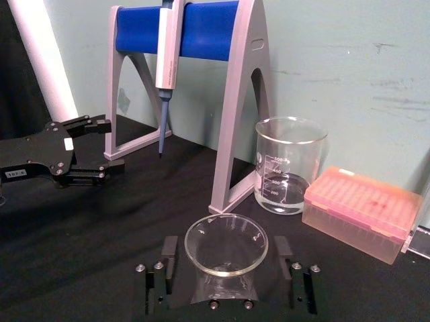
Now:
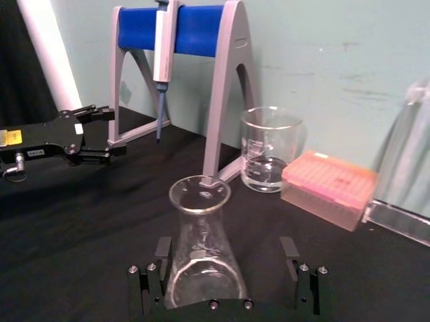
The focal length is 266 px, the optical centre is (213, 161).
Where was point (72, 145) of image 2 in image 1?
[60, 164]
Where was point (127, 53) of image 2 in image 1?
[126, 57]
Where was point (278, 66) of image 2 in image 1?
[296, 71]
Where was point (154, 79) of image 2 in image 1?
[157, 86]
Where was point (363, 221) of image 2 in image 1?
[403, 251]
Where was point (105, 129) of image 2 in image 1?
[100, 141]
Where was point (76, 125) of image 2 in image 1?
[65, 140]
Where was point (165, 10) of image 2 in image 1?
[170, 8]
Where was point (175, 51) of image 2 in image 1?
[180, 55]
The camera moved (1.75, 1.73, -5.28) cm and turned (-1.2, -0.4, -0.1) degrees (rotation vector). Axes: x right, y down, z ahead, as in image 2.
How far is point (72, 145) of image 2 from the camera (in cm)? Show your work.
In image 1: (60, 164)
Lens distortion: small
Corrected for the turn = (60, 164) rotated by (1.2, 0.4, 0.1) degrees = (62, 158)
Shift in y = 158 - 145 = 13 px
Pixels from centre = 158 - 161 = -3 px
Depth = (focal length * move down - pixels from centre * move ahead) / shift = (266 * 1.73 - (-3) * (-5.28)) / 13 = (460.18 - 15.84) / 13 = 444.34 / 13 = 34.2 cm
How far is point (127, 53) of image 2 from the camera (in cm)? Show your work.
In image 1: (126, 57)
Lens distortion: small
Corrected for the turn = (126, 57) rotated by (1.2, 0.4, 0.1) degrees = (128, 51)
Shift in y = 51 - 53 = -2 px, too small to triangulate
Depth by eye: about 70.8 cm
